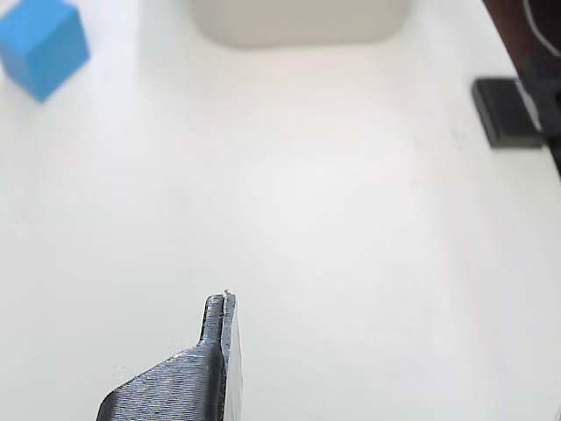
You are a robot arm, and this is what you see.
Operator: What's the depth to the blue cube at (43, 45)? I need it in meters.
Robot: It's about 0.327 meters away.
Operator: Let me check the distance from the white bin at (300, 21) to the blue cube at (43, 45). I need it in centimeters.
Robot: roughly 16.8 centimeters
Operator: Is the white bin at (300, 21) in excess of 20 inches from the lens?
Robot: No
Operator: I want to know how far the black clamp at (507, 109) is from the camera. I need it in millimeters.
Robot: Looks like 370 millimeters.
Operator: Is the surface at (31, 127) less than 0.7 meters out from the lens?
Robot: Yes
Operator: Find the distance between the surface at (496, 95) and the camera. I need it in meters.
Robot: It's about 0.375 meters away.
